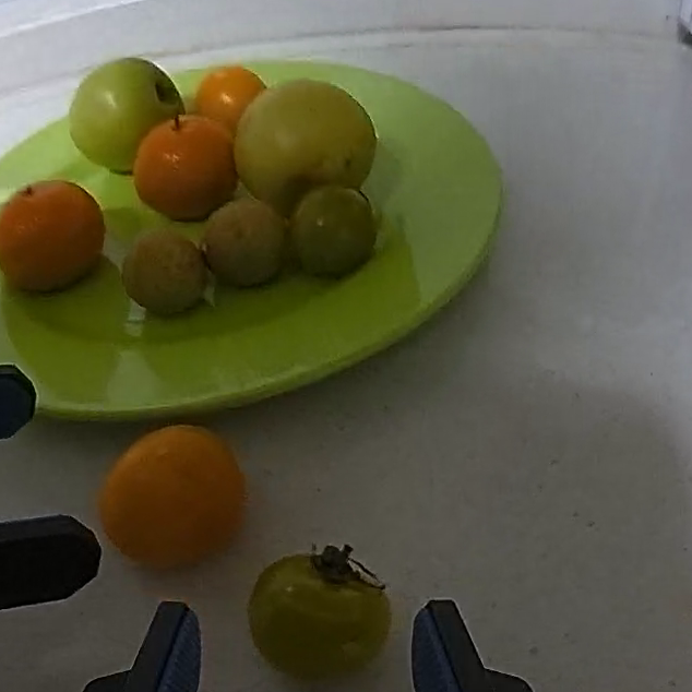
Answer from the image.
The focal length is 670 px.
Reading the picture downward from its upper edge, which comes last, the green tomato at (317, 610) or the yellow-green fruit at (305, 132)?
the green tomato
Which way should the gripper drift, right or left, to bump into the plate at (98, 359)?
left
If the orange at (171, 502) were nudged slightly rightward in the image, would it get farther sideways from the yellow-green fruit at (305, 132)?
no
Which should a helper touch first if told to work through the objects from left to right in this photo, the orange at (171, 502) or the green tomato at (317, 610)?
the orange
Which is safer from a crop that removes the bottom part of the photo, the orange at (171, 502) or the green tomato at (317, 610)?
the orange
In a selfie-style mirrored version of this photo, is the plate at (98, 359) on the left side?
no
